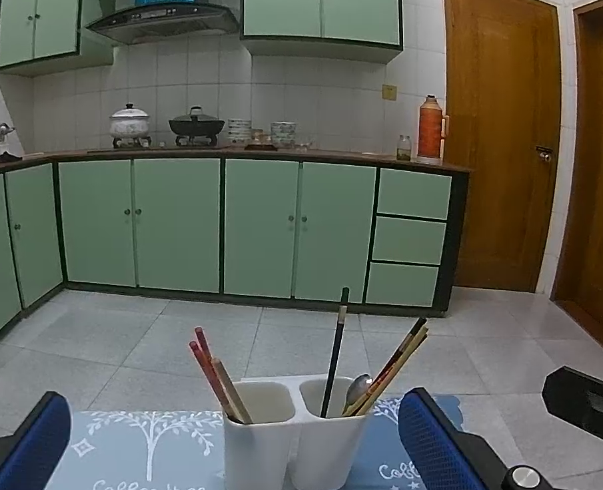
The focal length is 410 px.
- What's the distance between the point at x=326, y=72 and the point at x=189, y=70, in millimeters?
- 815 millimeters.
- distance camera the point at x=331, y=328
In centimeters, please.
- 190.1 centimeters.
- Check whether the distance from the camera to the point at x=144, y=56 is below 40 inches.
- No.
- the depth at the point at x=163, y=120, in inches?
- 91.9 inches.
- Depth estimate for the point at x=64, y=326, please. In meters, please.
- 1.655 meters.
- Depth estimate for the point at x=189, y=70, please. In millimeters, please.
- 2259 millimeters.
